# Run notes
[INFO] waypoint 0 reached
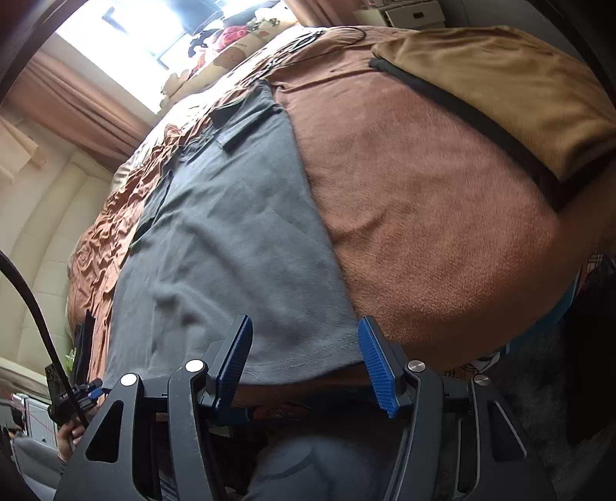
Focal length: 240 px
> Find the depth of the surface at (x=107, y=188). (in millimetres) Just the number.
1373
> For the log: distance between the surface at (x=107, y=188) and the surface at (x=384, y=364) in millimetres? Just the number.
2104
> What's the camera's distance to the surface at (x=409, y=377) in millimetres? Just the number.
71
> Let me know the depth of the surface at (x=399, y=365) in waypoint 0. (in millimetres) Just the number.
76
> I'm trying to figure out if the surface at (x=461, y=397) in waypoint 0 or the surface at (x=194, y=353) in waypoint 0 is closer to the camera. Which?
surface at (x=461, y=397) in waypoint 0
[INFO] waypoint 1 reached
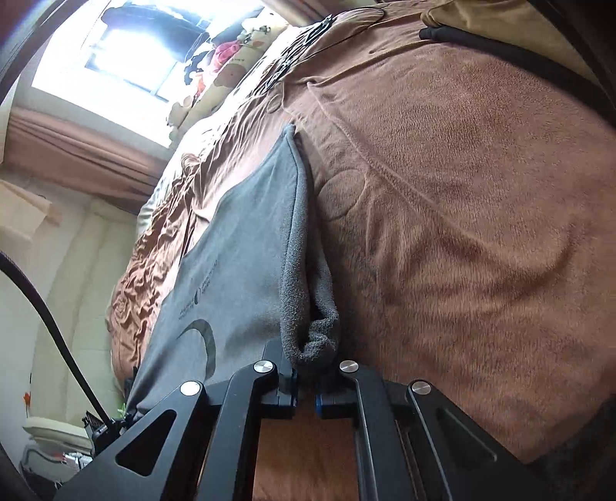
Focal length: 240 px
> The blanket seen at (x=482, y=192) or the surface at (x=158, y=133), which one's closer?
blanket seen at (x=482, y=192)
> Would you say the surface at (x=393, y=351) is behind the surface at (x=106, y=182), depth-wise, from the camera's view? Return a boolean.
False
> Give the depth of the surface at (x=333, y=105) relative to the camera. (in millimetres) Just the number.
239
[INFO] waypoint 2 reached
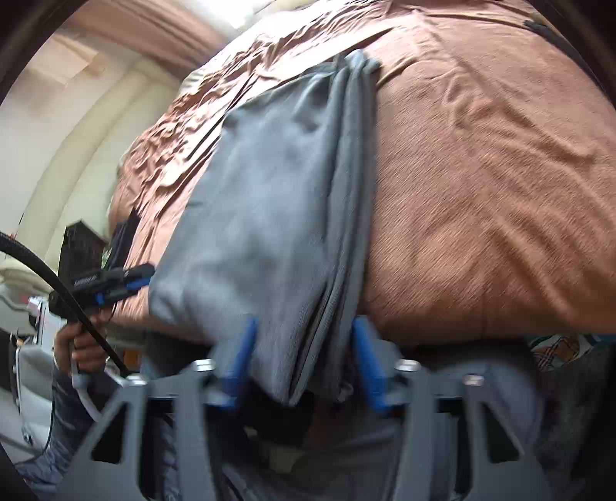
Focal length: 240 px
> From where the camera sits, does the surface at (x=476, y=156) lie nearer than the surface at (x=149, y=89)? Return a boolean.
True
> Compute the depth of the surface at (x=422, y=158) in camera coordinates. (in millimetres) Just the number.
128
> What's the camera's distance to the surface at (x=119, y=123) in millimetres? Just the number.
1038
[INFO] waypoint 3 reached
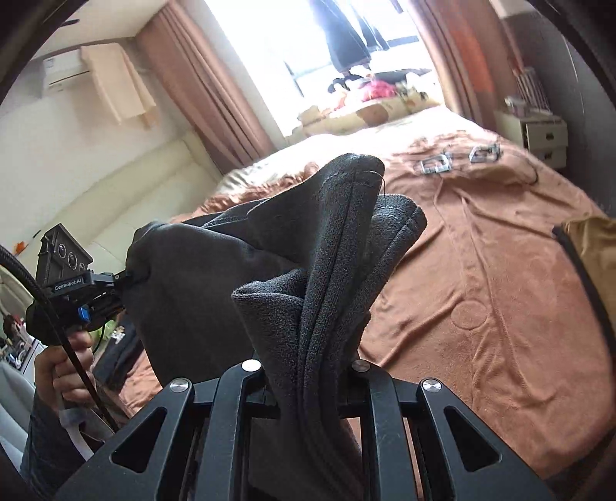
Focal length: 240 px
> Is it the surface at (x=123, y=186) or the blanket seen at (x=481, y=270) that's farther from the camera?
surface at (x=123, y=186)
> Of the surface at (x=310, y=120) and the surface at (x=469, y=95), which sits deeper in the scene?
surface at (x=310, y=120)
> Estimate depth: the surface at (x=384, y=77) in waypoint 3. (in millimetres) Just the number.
1395
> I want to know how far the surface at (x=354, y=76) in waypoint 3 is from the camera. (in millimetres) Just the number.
1507
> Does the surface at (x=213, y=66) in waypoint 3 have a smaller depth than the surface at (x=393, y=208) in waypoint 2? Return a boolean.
False
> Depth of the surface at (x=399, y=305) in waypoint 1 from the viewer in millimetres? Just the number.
115
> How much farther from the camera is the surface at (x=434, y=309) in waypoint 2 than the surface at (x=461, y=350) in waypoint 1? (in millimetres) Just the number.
21
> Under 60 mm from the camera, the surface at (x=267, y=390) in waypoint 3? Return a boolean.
False
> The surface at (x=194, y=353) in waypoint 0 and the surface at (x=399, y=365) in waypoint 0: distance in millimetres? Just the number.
193
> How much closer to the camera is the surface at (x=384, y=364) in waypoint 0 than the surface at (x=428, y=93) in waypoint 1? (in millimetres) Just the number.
62
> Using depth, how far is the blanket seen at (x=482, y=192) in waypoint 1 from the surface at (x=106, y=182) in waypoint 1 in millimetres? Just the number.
2100
